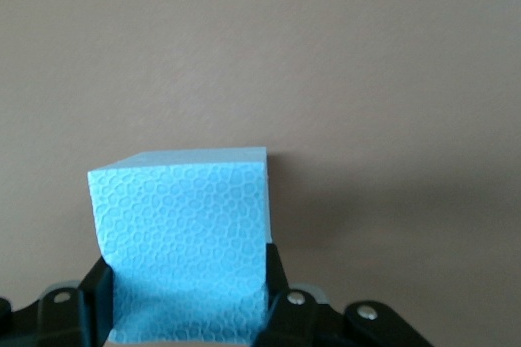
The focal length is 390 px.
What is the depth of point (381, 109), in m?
0.204
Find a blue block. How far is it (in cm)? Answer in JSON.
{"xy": [181, 215], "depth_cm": 12.6}
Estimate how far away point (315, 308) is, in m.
0.110
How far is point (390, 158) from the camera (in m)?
0.201
